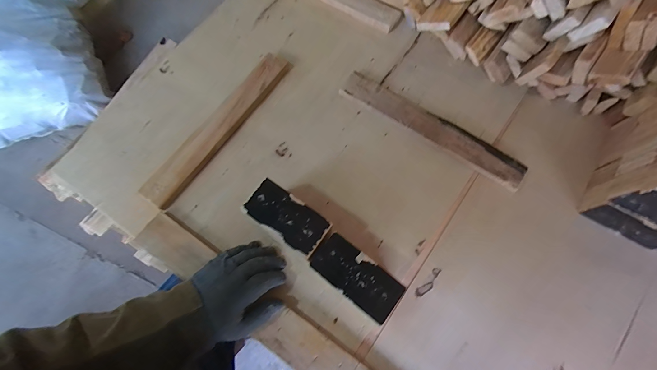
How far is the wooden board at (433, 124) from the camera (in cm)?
53.7
